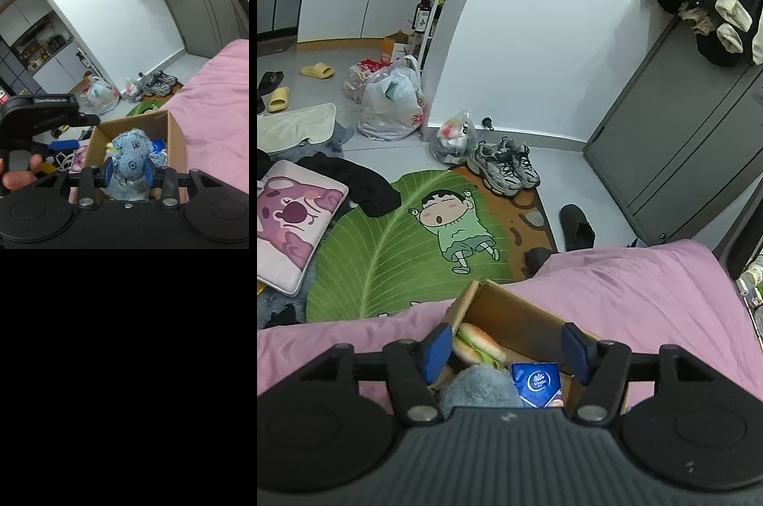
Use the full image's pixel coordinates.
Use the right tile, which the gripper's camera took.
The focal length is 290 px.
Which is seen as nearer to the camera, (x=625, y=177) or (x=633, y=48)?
(x=633, y=48)

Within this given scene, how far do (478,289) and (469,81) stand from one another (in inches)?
39.15

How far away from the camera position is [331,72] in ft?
3.59

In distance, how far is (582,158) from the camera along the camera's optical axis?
1.48m

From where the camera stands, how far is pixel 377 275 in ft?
2.33

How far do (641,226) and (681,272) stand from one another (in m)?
0.89

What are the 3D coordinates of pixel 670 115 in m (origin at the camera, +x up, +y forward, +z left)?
(0.610, 1.030, -0.704)

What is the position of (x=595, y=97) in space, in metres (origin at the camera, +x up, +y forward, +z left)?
(0.743, 1.196, -0.406)

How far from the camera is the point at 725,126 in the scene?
819 mm

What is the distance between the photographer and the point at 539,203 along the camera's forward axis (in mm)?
1114

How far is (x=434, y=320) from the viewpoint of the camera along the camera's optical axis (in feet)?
0.86

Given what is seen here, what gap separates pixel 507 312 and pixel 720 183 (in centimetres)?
111.9

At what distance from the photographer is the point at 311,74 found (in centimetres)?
104.3

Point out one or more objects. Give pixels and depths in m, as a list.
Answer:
- blue tissue pack [538,383]: 0.244 m
- soft burger [478,345]: 0.209 m

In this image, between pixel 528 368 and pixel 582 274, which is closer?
pixel 528 368

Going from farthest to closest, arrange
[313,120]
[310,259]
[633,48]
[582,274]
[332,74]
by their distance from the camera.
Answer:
[332,74] > [633,48] > [313,120] > [310,259] > [582,274]

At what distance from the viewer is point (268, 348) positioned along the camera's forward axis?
177 mm

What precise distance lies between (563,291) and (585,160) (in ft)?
4.28
